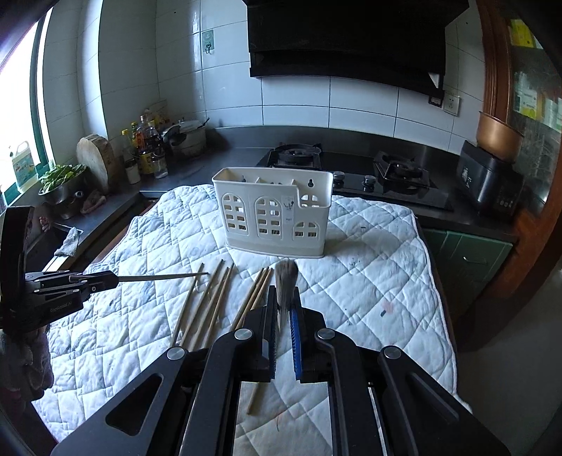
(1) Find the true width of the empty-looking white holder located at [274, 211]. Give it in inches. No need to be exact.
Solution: 7 inches
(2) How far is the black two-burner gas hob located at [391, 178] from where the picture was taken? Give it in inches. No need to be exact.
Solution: 28 inches
